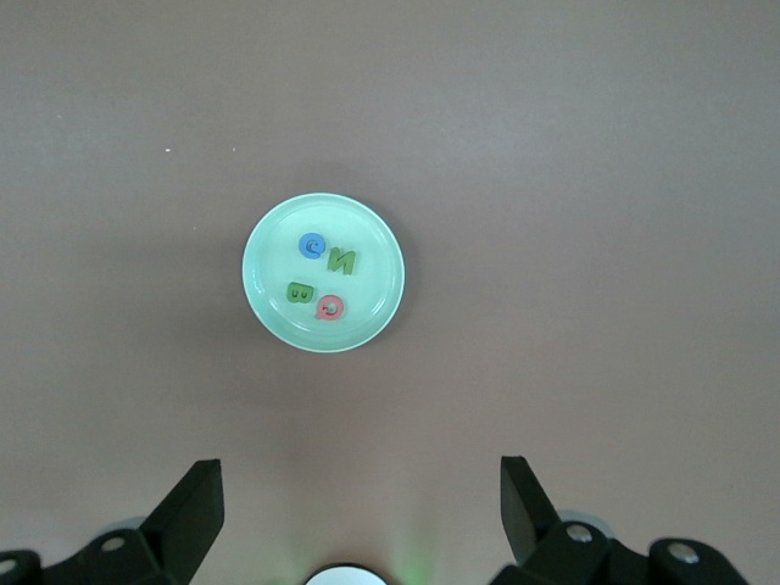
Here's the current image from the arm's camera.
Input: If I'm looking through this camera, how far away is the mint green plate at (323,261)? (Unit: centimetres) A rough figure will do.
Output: 59 cm
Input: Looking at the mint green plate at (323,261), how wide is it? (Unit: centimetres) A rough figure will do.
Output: 20 cm
